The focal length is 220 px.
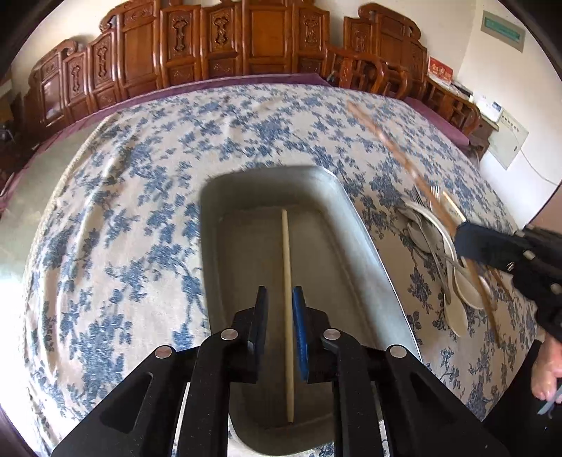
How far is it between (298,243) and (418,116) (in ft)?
2.219

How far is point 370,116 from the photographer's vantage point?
0.422 m

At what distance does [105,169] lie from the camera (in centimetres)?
25.6

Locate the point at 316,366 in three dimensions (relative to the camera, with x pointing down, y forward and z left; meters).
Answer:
(0.045, 0.066, -0.013)

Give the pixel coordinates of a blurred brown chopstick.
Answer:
(413, 172)

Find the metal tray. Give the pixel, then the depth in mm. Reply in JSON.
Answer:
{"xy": [365, 239], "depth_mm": 157}

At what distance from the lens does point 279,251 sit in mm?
201

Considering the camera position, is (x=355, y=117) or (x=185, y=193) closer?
(x=185, y=193)

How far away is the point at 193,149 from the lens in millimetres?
288

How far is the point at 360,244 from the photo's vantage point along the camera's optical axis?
0.166 metres

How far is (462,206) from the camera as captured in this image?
280 mm

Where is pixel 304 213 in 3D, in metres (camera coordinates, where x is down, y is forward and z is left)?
(-0.027, 0.228, -0.026)

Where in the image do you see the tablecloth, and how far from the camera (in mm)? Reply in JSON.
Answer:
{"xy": [105, 211], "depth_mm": 215}

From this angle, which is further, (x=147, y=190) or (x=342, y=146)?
(x=342, y=146)

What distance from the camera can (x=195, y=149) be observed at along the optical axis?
28.9cm

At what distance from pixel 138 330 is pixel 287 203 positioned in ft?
0.637

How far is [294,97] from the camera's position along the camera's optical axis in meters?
0.438

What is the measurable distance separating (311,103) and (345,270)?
0.412 metres

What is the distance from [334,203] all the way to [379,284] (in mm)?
89

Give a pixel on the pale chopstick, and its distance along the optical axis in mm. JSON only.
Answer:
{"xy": [286, 281], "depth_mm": 182}

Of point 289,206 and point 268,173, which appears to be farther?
point 289,206
